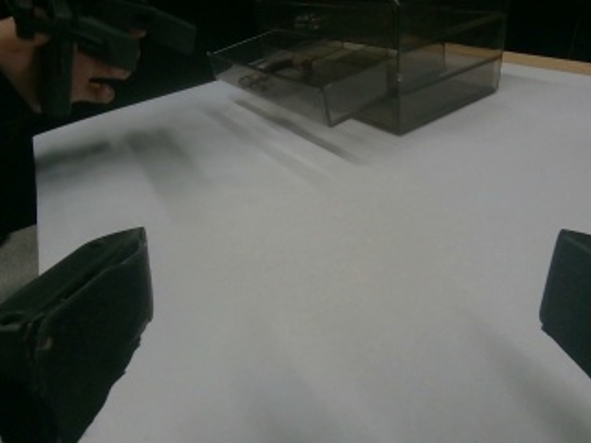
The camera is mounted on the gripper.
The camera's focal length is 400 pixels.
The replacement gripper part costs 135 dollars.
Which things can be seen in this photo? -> A clear plastic drawer unit, a white table surface, dark gripper jaws, and a hand with a dark device.
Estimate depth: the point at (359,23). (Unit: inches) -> 12.8 inches.
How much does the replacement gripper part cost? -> 135 dollars
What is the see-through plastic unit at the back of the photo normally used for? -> Storing small items
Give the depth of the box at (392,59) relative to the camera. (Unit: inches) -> 12.3 inches.
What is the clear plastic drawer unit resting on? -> A white tabletop
